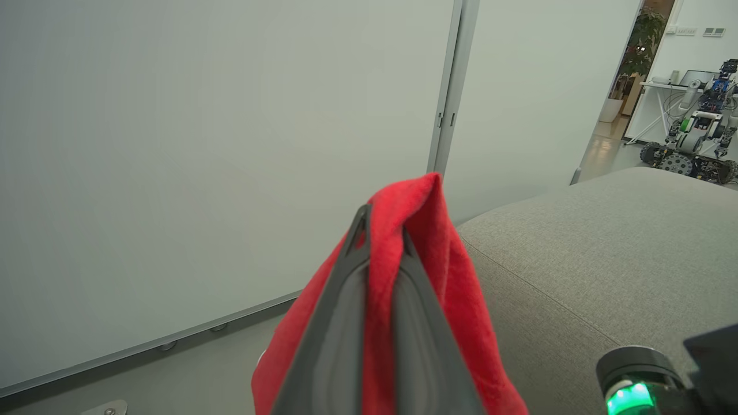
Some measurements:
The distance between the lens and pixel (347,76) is 0.536 meters.
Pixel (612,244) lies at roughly 0.451 meters from the camera.
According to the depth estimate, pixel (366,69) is 0.552 meters from the camera.
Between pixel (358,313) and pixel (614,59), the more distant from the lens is pixel (614,59).
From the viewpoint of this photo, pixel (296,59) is 0.472 meters away.
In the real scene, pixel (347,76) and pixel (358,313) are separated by 0.536 meters, point to point.
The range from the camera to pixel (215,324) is 0.600 meters.
